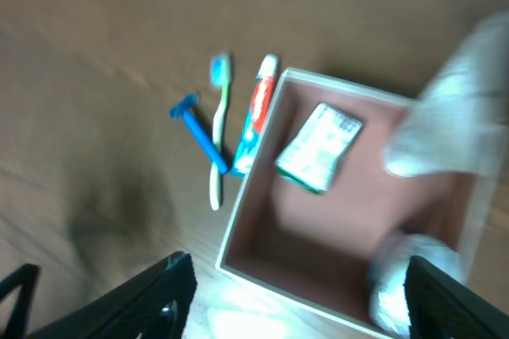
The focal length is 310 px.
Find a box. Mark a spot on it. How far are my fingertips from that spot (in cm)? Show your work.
Where the fingertips would meet: at (294, 280), depth ≈ 9.5 cm
Box: at (304, 236), depth ≈ 35.0 cm
Ahead = object depth - fingertip depth = 35.0 - 9.5 = 25.5 cm
Right of the fingertips ≈ 1.2 cm
Down from the fingertips ≈ 4.4 cm
Total distance = √(ahead² + right² + down²) = √(25.5² + 1.2² + 4.4²) = 25.9 cm
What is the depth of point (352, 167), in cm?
35.0
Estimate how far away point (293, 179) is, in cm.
33.4
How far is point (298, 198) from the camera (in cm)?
35.6
